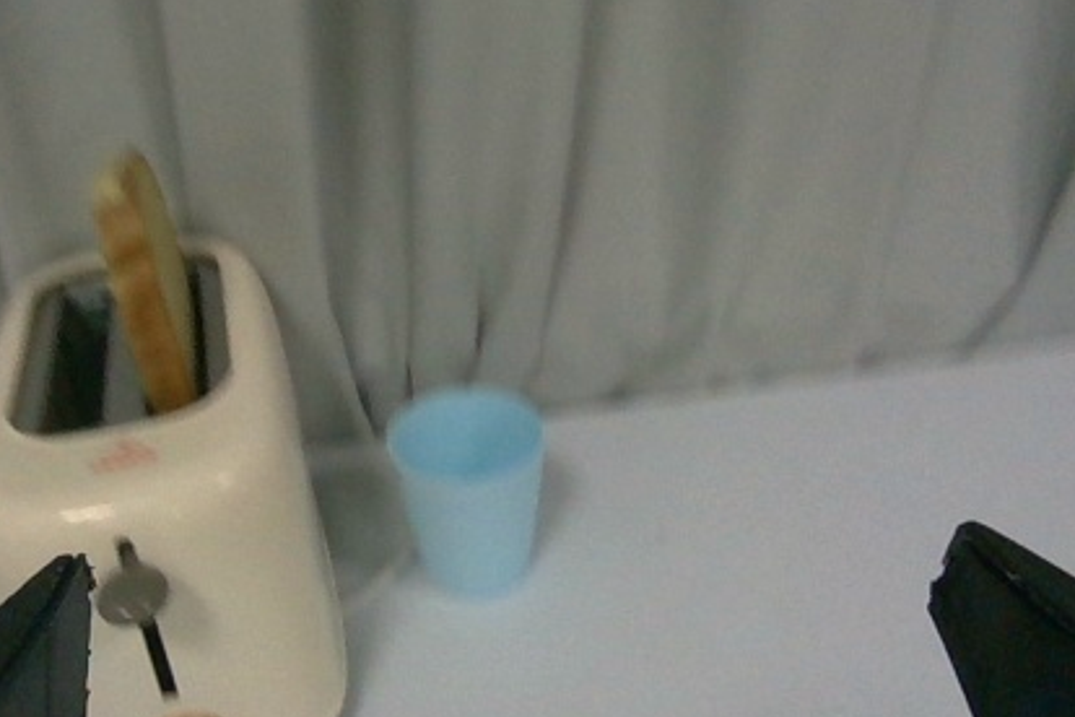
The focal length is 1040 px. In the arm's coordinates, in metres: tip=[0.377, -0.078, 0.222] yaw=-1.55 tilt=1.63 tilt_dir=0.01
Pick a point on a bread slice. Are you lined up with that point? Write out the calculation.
Bread slice: at (133, 219)
Going straight down, the gripper lands: below the image
Offset right in the image: about -0.112 m
Offset up in the image: about 0.301 m
Image right, in the arm's axes = (cos(yaw), sin(yaw)) = (cos(-1.55), sin(-1.55)) = (0.021, -1.000)
Image up, in the arm's axes = (-sin(yaw), cos(yaw)) = (1.000, 0.021)
Move = offset right * image right + offset up * image up = -0.112 * (0.021, -1.000) + 0.301 * (1.000, 0.021) = (0.299, 0.118) m
Goal = tip + move = (0.377, -0.078) + (0.299, 0.118) = (0.676, 0.040) m
Length of the move = sqrt(0.299^2 + 0.118^2) = 0.321 m
Lined up (within 0.02 m)? 0.321 >= 0.02, so no
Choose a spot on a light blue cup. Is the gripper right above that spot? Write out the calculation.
Light blue cup: at (468, 445)
Going straight down, the gripper lands: below the image
Offset right in the image: about 0.016 m
Offset up in the image: about 0.368 m
Image right, in the arm's axes = (cos(yaw), sin(yaw)) = (cos(-1.55), sin(-1.55)) = (0.021, -1.000)
Image up, in the arm's axes = (-sin(yaw), cos(yaw)) = (1.000, 0.021)
Move = offset right * image right + offset up * image up = 0.016 * (0.021, -1.000) + 0.368 * (1.000, 0.021) = (0.368, -0.008) m
Goal = tip + move = (0.377, -0.078) + (0.368, -0.008) = (0.745, -0.086) m
Length of the move = sqrt(0.368^2 + (-0.008)^2) = 0.368 m
Lined up (within 0.02 m)? 0.368 >= 0.02, so no
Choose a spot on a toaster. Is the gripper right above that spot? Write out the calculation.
Toaster: at (185, 505)
Going straight down, the gripper lands: below the image
Offset right in the image: about -0.090 m
Offset up in the image: about 0.220 m
Image right, in the arm's axes = (cos(yaw), sin(yaw)) = (cos(-1.55), sin(-1.55)) = (0.021, -1.000)
Image up, in the arm's axes = (-sin(yaw), cos(yaw)) = (1.000, 0.021)
Move = offset right * image right + offset up * image up = -0.090 * (0.021, -1.000) + 0.220 * (1.000, 0.021) = (0.218, 0.095) m
Goal = tip + move = (0.377, -0.078) + (0.218, 0.095) = (0.595, 0.017) m
Length of the move = sqrt(0.218^2 + 0.095^2) = 0.238 m
Lined up (within 0.02 m)? 0.238 >= 0.02, so no
